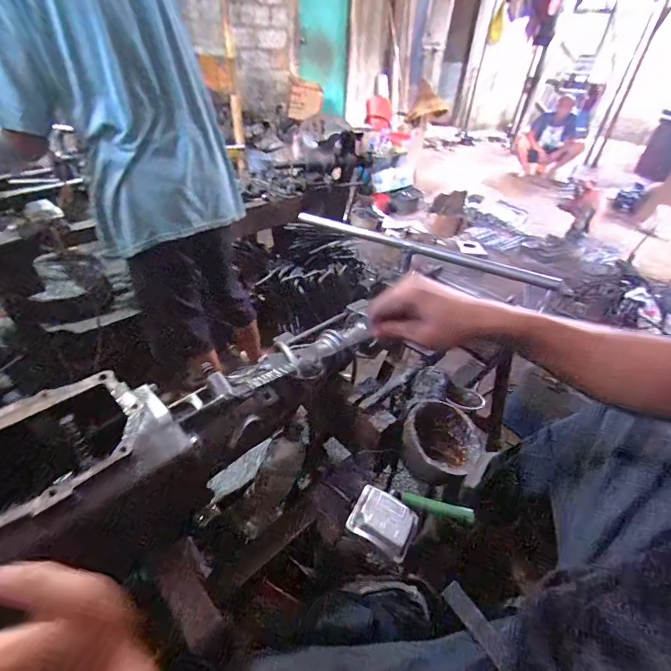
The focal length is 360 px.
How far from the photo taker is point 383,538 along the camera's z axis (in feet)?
1.595

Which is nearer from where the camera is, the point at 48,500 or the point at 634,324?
the point at 48,500

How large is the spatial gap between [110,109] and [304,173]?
1.100 meters

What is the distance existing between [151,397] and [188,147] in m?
0.699

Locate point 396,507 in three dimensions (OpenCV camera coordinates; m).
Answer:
(0.086, 0.244, 0.509)

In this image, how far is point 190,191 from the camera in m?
0.905

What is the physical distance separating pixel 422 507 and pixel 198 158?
0.917 m

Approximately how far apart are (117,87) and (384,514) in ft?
3.116

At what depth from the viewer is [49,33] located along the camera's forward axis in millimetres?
686

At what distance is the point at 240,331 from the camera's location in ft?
5.823

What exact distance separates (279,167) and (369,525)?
1.713 m

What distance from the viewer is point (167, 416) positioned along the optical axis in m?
0.426

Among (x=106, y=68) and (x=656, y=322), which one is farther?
(x=656, y=322)

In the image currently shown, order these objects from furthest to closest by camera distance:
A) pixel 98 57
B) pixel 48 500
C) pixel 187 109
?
pixel 187 109 > pixel 98 57 > pixel 48 500

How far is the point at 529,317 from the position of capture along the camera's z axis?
370 mm

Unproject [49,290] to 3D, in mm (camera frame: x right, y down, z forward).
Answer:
(-1017, -159, 1288)

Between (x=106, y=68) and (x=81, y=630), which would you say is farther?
(x=106, y=68)

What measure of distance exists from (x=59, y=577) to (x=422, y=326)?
1.138 ft

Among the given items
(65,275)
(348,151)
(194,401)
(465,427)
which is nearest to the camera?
(194,401)

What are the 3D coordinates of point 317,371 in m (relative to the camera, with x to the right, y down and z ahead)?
(-0.029, 0.061, 0.609)

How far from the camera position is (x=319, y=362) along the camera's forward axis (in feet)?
1.999

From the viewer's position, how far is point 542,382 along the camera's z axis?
2.060 ft

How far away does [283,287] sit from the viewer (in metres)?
1.741
